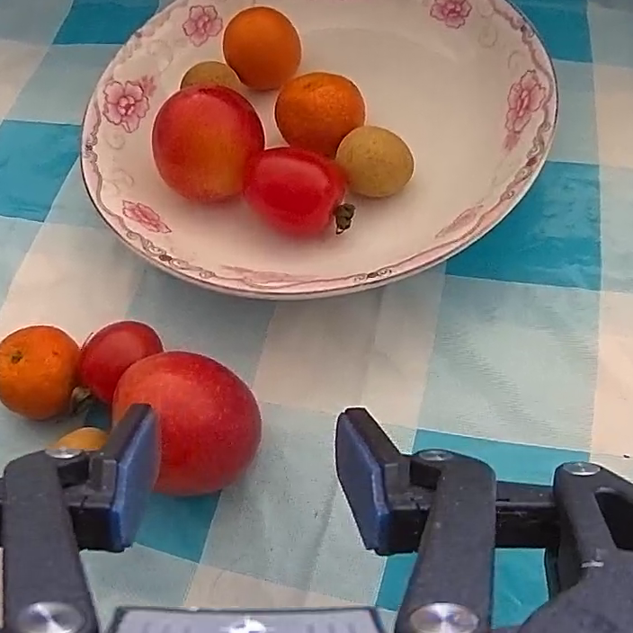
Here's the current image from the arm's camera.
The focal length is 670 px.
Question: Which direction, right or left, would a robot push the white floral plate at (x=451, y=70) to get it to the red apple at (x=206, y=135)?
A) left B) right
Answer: A

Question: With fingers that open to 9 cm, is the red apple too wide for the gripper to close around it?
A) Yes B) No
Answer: B

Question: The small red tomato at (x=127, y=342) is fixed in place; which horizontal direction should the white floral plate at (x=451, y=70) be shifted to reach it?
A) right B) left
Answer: B

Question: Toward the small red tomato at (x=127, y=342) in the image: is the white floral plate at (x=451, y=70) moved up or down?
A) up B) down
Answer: B

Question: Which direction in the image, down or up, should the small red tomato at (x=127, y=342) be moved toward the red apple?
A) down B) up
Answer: B

